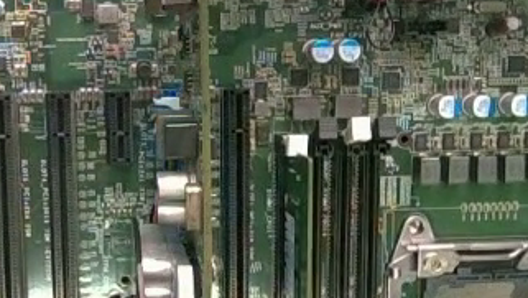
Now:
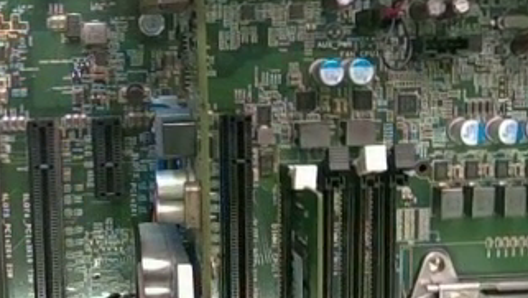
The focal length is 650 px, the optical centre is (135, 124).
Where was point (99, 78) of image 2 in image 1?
[111, 54]
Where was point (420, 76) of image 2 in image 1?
[403, 55]
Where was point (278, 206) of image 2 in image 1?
[273, 173]
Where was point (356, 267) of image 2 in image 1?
[343, 228]
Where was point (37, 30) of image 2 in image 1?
[54, 10]
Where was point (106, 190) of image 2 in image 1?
[117, 156]
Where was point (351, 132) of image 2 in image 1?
[339, 106]
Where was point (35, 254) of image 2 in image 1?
[51, 215]
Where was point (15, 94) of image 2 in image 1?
[34, 69]
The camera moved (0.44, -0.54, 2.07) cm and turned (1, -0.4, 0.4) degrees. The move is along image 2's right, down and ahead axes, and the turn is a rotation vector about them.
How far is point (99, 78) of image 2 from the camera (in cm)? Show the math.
In image 1: (111, 54)
Lens distortion: small
With the camera's turn undone = (111, 54) rotated by (-1, 0.4, -0.4) degrees = (115, 66)
Parallax in x = 115 − 99 = 16 px
Pixels from centre = 115 − 135 = -20 px
Depth = (focal length × move right − pixels from centre × move ahead) ÷ parallax = (650 × 0.44 − (-20) × 2.07) ÷ 16 = (286 − (-41.4)) ÷ 16 = 327.4 ÷ 16 = 20.5 cm
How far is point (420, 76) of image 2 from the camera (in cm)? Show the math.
In image 1: (403, 55)
Lens distortion: small
With the camera's turn undone = (403, 55) rotated by (-1, 0.4, -0.4) degrees = (407, 64)
Parallax in x = 407 − 420 = -13 px
Pixels from centre = 407 − 135 = 272 px
Depth = (focal length × move right − pixels from centre × move ahead) ÷ parallax = (650 × 0.44 − 272 × 2.07) ÷ (-13) = (286 − 563.04) ÷ (-13) = -277.04 ÷ (-13) = 21.3 cm
